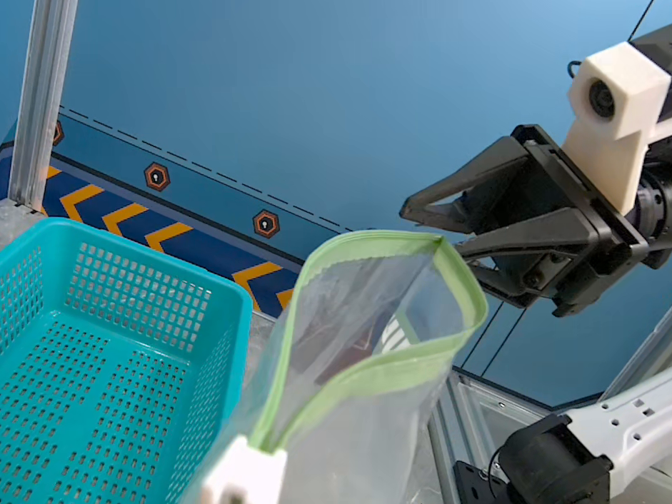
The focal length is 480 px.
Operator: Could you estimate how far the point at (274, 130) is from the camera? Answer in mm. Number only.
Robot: 728
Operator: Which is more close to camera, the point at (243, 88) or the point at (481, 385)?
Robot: point at (243, 88)
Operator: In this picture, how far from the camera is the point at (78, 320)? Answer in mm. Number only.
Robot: 541
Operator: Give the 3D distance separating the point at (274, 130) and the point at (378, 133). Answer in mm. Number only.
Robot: 155
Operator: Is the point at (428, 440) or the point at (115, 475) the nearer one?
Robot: point at (115, 475)
